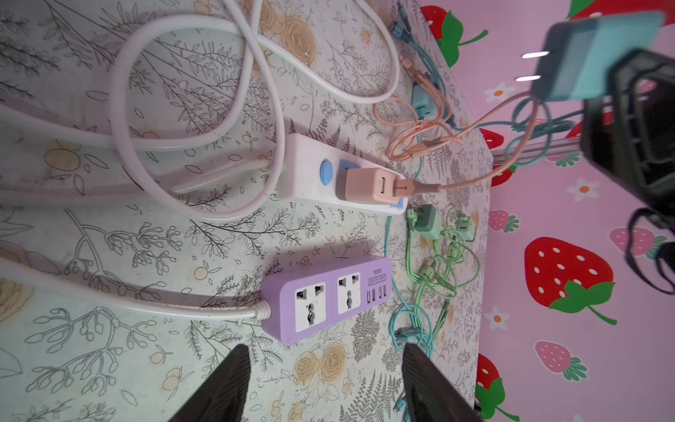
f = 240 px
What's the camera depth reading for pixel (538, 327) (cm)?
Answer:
Approximately 63.0 cm.
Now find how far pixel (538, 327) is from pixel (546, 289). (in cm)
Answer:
Approximately 9.8 cm.
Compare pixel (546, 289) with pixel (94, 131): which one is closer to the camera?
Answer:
Pixel (94, 131).
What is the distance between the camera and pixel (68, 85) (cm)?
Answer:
Approximately 12.6 cm.
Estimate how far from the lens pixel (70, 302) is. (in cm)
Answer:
Approximately 12.7 cm.
